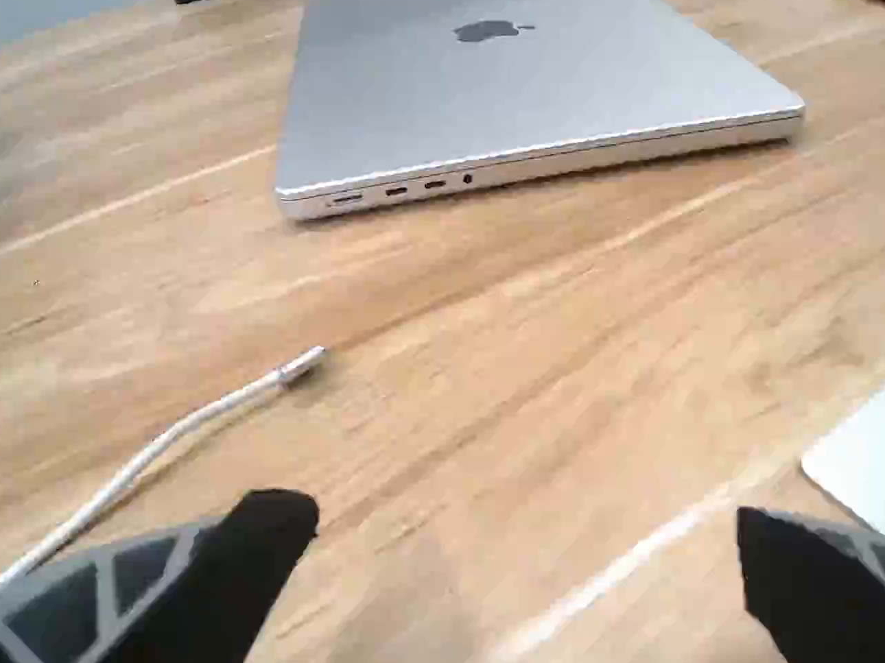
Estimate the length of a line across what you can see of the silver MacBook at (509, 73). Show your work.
Actual size ~ 21.6 cm
Opposite edges: (286, 112), (714, 38)
Apparent size = sqrt((714 - 286)**2 + (112 - 38)**2) = 434 px
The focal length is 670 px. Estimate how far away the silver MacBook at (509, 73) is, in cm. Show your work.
Depth = focal length * actual size / apparent size = 670 * 21.6 / 434 = 33.3 cm
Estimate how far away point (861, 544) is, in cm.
8.2
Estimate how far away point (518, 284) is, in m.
0.22
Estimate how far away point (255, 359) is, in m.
0.20
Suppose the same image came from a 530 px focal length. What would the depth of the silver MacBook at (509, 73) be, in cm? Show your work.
Depth = focal length * actual size / apparent size = 530 * 21.6 / 434 = 26.4 cm
